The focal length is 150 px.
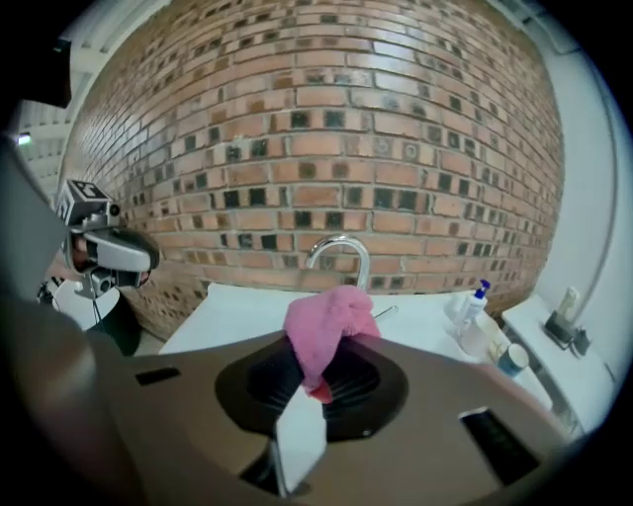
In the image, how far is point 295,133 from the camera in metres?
0.290

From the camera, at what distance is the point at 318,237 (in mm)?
388

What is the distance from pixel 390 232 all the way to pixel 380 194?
0.343 feet

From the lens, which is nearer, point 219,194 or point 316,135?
point 316,135

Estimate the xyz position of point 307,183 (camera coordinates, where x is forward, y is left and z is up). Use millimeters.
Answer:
(335, 20, 161)

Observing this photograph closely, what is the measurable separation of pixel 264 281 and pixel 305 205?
0.272 metres

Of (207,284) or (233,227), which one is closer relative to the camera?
(233,227)

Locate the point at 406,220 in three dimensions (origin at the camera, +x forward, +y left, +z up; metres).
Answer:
(0.351, -0.237, 0.079)

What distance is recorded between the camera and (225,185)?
347 millimetres

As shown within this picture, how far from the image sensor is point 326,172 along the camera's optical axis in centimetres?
32.2

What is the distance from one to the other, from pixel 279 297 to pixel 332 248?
23.3 cm

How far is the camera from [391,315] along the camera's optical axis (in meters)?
0.405

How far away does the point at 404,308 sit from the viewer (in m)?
0.416

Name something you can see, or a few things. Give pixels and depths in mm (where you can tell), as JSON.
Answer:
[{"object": "chrome faucet", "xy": [364, 266], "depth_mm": 326}, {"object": "cloth", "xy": [325, 325]}]

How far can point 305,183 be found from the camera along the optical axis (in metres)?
0.336

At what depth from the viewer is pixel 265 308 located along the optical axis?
0.436 m

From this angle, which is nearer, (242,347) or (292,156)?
(242,347)

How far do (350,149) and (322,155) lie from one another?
2.56 inches
